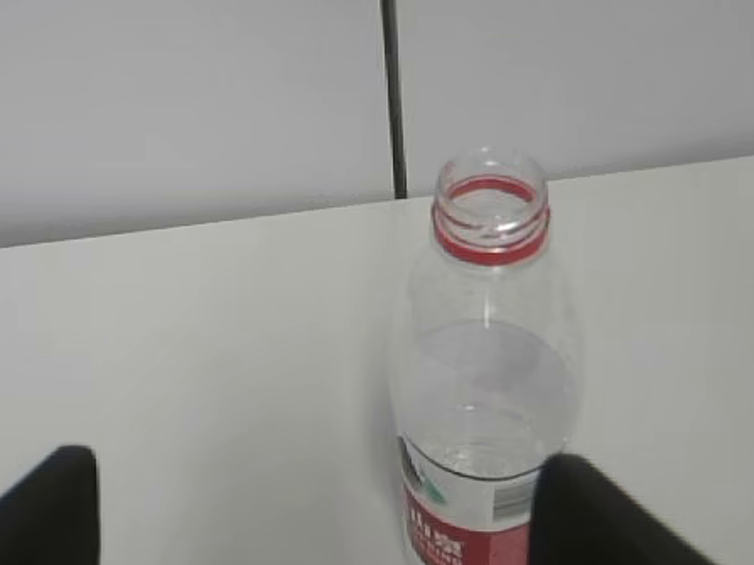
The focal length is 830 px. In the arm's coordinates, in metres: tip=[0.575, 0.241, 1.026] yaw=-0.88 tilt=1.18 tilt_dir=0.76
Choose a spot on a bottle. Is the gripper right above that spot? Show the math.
Bottle: pixel (486, 398)
Spot straight below the gripper: below the image
Error right in the image ~ 0.035 m
Error up in the image ~ 0.091 m
Image right, in the arm's axes = (cos(yaw), sin(yaw)) = (cos(-0.88), sin(-0.88)) = (0.637, -0.771)
Image up, in the arm's axes = (-sin(yaw), cos(yaw)) = (0.771, 0.637)
Move = error right * image right + error up * image up = 0.035 * (0.637, -0.771) + 0.091 * (0.771, 0.637) = (0.092, 0.031) m
New position = tip + move = (0.575, 0.241) + (0.092, 0.031) = (0.667, 0.272) m
Length of the move = sqrt(0.092**2 + 0.031**2) = 0.097 m
Lined up (within 0.02 m)? 0.097 >= 0.02, so no
